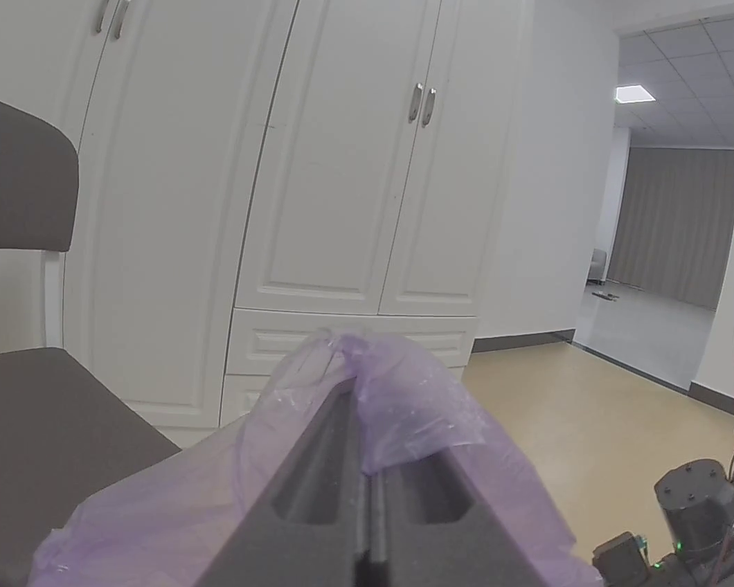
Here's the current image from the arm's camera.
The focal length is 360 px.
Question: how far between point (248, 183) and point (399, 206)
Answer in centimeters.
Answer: That's roughly 40.7 centimeters.

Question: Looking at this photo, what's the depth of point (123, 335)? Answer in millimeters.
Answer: 762 millimeters from the camera.

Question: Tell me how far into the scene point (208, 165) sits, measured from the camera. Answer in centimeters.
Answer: I'd say 71.3 centimeters.

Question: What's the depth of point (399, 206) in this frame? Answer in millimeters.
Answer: About 951 millimeters.

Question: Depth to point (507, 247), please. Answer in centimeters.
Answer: It's roughly 194.9 centimeters from the lens.

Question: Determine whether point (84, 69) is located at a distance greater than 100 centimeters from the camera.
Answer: Nope.

